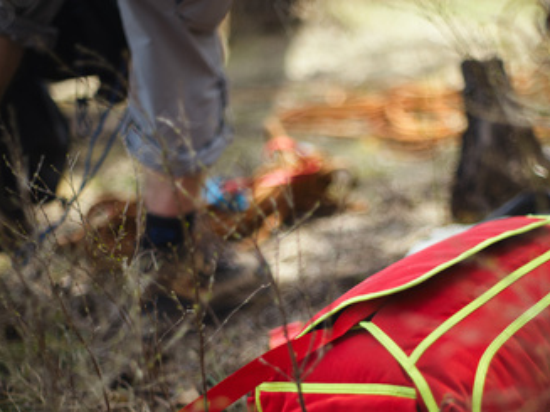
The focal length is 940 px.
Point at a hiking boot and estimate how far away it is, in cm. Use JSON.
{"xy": [199, 276], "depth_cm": 145.6}
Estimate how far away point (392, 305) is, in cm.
100.9
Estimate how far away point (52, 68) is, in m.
1.461
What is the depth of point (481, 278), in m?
1.045
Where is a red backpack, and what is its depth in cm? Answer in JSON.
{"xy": [471, 382], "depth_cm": 92.9}
